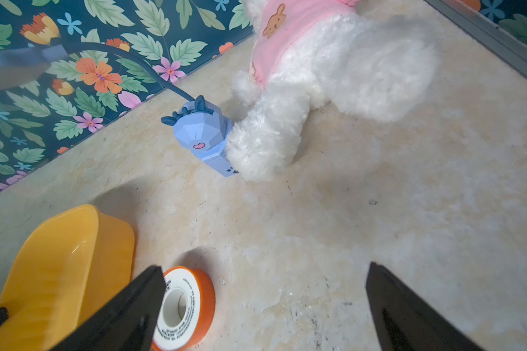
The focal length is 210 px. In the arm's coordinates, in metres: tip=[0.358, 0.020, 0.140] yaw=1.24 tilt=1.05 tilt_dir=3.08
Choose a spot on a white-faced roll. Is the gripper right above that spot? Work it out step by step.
White-faced roll: at (185, 306)
Where the gripper would land: (316, 284)
Error right in the picture ≈ -0.141 m
Error up in the picture ≈ -0.021 m
Picture right, in the arm's axes = (cos(yaw), sin(yaw)) = (cos(1.24), sin(1.24)) = (0.325, 0.946)
Picture up, in the arm's axes = (-sin(yaw), cos(yaw)) = (-0.946, 0.325)
Move = error right × picture right + error up × picture up = -0.141 × (0.325, 0.946) + (-0.021) × (-0.946, 0.325) = (-0.026, -0.140) m
New position = tip + move = (0.358, 0.020) + (-0.026, -0.140) = (0.332, -0.120) m
Distance to move = √((-0.026)² + (-0.140)²) = 0.142 m
Lined up (within 0.02 m)? 0.142 ≥ 0.02, so no
